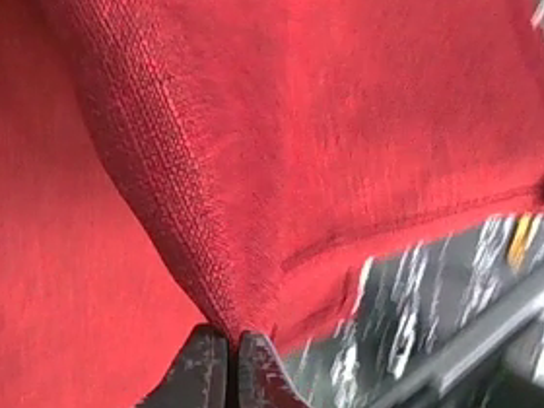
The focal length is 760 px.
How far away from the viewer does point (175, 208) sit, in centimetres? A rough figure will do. 14cm
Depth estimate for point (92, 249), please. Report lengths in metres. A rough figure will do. 0.26m
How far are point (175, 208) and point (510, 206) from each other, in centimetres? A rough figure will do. 18cm
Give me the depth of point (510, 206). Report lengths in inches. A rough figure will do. 11in
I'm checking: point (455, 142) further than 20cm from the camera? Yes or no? yes
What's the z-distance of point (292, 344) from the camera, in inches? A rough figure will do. 15in
